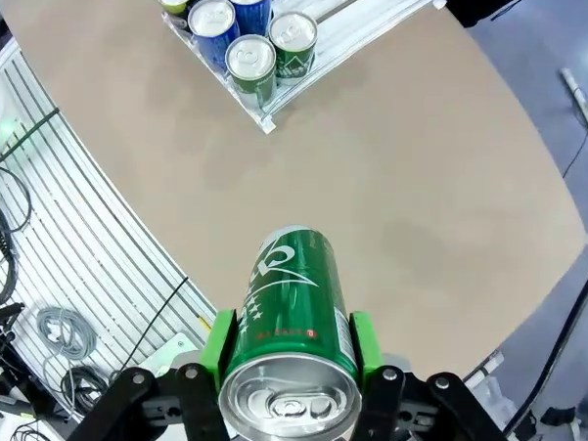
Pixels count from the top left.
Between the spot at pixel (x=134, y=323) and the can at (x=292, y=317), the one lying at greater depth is the spot at pixel (x=134, y=323).
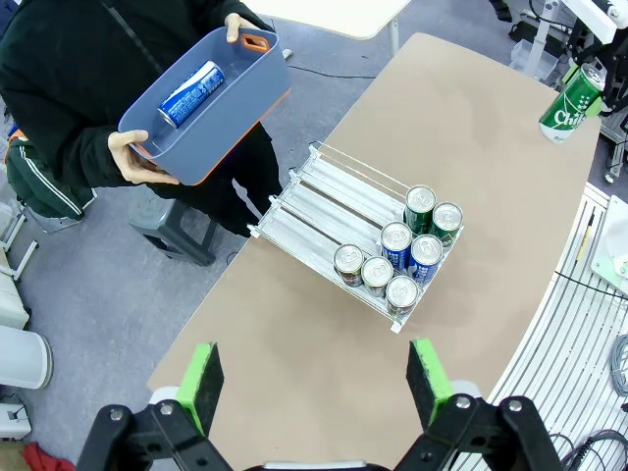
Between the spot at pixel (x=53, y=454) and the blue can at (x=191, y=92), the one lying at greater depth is the spot at pixel (x=53, y=454).
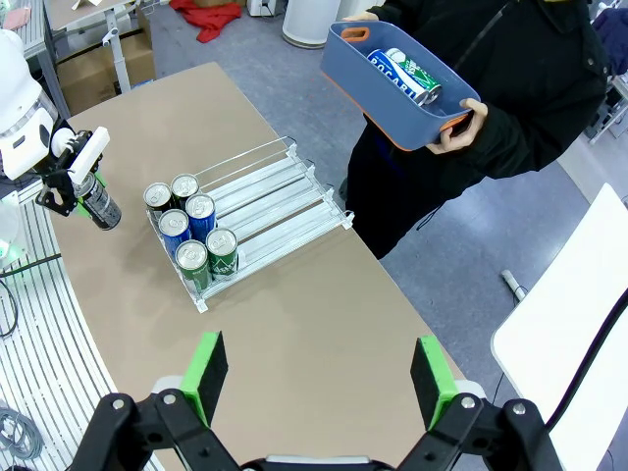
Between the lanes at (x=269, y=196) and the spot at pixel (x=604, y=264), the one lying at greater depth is the spot at pixel (x=604, y=264).
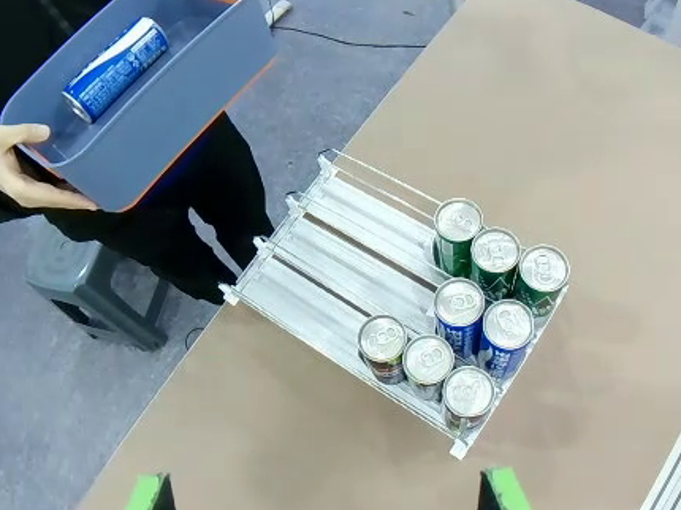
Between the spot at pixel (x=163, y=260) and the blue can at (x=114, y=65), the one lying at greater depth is the spot at pixel (x=163, y=260).
